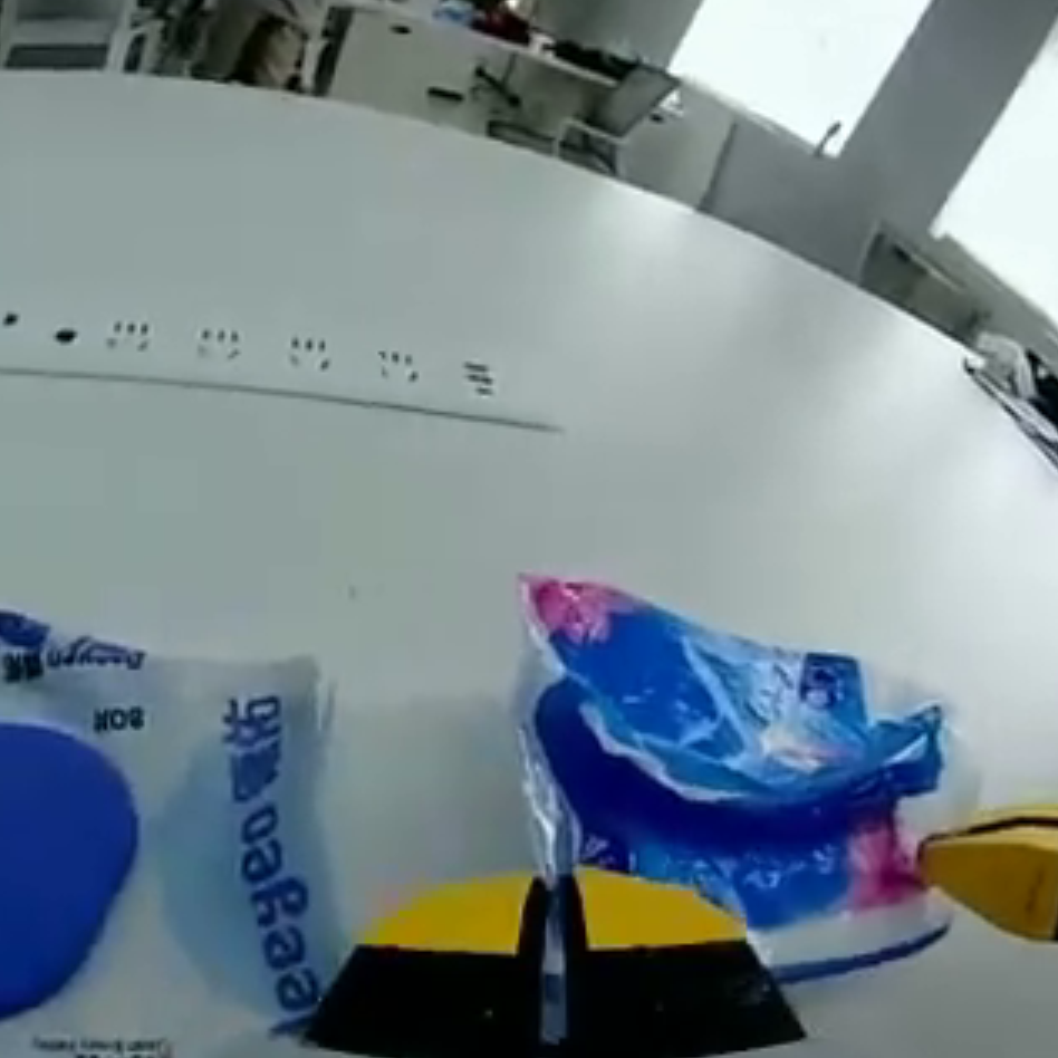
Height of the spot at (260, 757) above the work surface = 2cm
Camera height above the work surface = 17cm
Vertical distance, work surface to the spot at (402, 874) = 0cm
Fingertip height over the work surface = 6cm
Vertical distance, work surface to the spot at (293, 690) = 2cm
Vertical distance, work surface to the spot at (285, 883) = 2cm
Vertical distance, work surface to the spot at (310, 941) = 2cm
